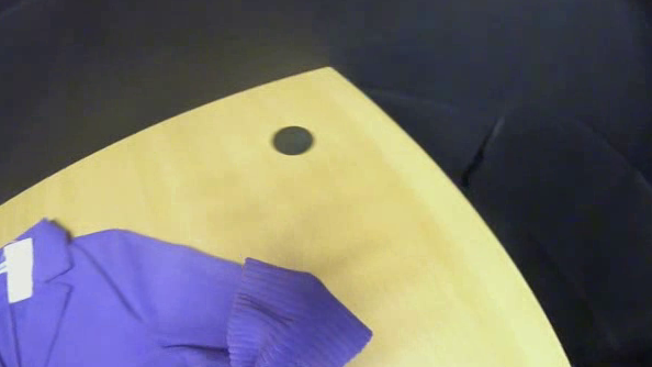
Between the point at (425, 134) and the tabletop at (417, 291), the lens is nearest to the tabletop at (417, 291).
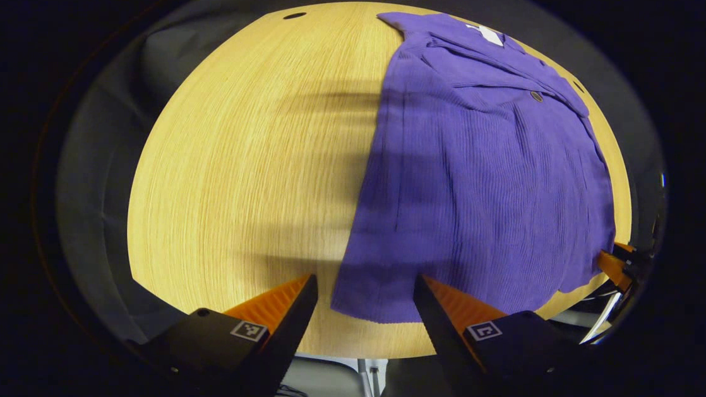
Between the wooden table at (241, 160) and the point at (372, 53), the lens is nearest to the wooden table at (241, 160).
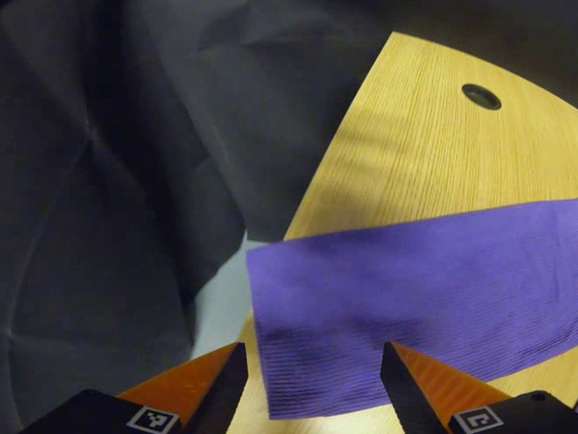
Between the outstretched sleeve at (433, 294) and the counter at (423, 144), the lens is nearest to the outstretched sleeve.
